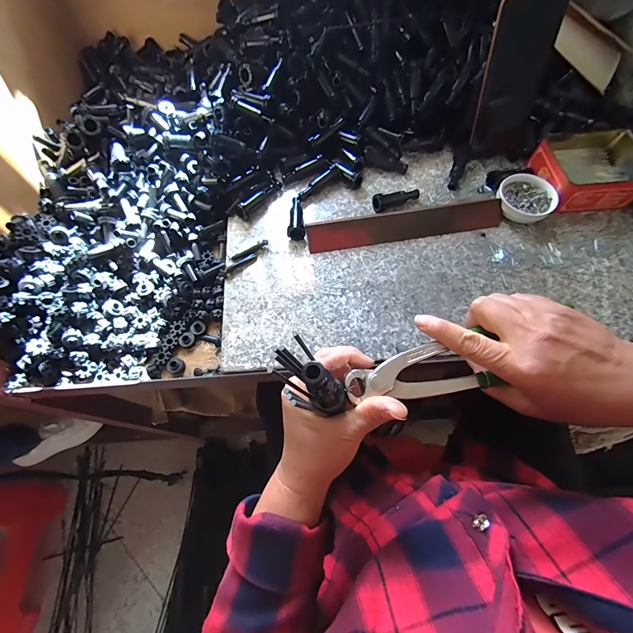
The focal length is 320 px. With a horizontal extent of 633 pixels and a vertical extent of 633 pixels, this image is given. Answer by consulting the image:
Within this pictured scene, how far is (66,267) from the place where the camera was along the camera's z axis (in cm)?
36.9

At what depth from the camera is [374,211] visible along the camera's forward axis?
1.476 feet

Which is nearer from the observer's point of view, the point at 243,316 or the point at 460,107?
the point at 243,316

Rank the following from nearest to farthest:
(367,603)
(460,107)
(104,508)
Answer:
1. (367,603)
2. (460,107)
3. (104,508)

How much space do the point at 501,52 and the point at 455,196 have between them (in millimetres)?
209

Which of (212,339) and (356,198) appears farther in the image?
(356,198)

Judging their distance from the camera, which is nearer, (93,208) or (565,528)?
(565,528)

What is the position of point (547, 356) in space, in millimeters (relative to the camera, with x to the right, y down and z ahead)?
(153, 26, 210)

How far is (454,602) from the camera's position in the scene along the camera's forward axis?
194mm

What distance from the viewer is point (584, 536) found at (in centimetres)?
20.0

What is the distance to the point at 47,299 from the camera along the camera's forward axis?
35.7 cm

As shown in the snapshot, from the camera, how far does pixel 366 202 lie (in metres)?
0.458

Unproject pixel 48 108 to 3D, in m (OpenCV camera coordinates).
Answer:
(-0.397, -0.309, 0.469)

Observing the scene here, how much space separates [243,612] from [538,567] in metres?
0.207

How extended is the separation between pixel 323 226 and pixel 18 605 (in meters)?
1.304

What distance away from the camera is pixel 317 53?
45.5cm

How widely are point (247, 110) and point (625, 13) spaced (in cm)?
62.5

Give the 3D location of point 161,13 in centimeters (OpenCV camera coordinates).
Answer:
(-27.1, -52.8, 55.3)

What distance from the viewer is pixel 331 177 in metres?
0.456

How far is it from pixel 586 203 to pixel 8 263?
72.0 cm

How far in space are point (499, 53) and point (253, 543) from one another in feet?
2.175

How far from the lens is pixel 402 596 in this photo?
0.203m

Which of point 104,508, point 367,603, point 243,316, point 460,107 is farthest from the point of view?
point 104,508
